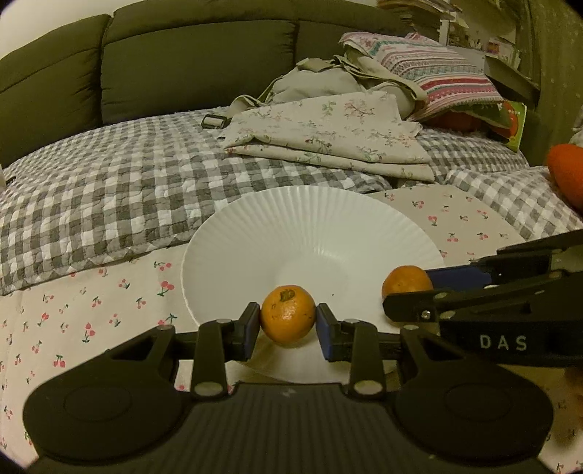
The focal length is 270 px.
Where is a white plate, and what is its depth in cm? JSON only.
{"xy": [335, 242], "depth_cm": 26.4}
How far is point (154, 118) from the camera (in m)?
0.561
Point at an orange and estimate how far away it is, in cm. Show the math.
Location: (288, 310)
Endpoints: (287, 285), (287, 344)
Span in pixels = 344 - 285 = 59 px
True span ≈ 3.3 cm
Depth = focal length · true span / span in pixels = 270 · 3.3 / 59 = 15.1 cm
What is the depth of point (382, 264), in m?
0.238
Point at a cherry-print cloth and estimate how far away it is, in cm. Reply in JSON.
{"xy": [132, 292], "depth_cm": 21.8}
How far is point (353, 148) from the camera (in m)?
0.356
